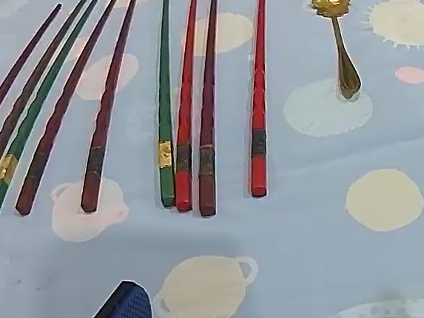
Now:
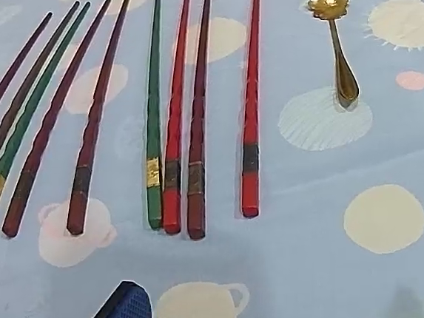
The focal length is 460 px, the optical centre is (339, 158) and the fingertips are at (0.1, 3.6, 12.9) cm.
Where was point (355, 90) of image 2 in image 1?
[357, 82]
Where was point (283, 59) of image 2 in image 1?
[287, 52]
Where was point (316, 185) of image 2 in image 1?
[320, 168]
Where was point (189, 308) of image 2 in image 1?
[199, 279]
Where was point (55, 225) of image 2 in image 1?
[68, 203]
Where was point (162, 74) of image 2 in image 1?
[172, 64]
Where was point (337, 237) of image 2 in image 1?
[340, 216]
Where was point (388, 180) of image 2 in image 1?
[388, 165]
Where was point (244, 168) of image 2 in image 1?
[252, 152]
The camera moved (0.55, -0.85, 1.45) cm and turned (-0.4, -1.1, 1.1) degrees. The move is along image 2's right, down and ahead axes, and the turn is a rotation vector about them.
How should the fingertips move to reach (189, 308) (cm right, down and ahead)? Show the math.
In image 1: (199, 279)
Lens distortion: too large to triangulate
Depth by eye ≈ 17.0 cm
Right of the camera ≈ -6.0 cm
Down from the camera ≈ 6.0 cm
From the fingertips = (right, down, depth) - fingertips = (-6.0, 6.0, 17.0) - (0.1, 3.6, 12.9) = (-6.1, 2.4, 4.1) cm
Is that point where the fingertips would close? no
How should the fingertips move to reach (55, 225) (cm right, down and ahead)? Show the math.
In image 1: (68, 203)
Lens distortion: too large to triangulate
Depth by eye ≈ 19.5 cm
Right of the camera ≈ -14.1 cm
Down from the camera ≈ 3.4 cm
From the fingertips = (right, down, depth) - fingertips = (-14.1, 3.4, 19.5) - (0.1, 3.6, 12.9) = (-14.2, -0.2, 6.6) cm
Is that point where the fingertips would close? no
